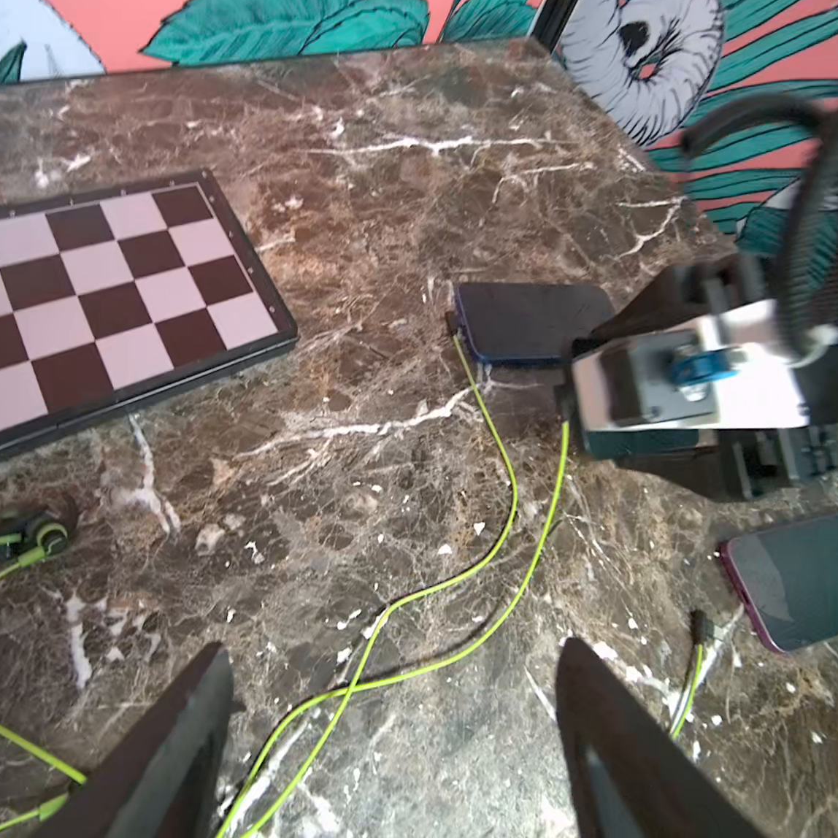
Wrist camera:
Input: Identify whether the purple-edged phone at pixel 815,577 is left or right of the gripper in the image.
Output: right
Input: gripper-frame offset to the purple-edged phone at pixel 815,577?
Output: Right: 0.307 m / down: 0.189 m / forward: 0.197 m
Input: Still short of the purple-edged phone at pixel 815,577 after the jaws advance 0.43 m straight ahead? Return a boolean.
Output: False
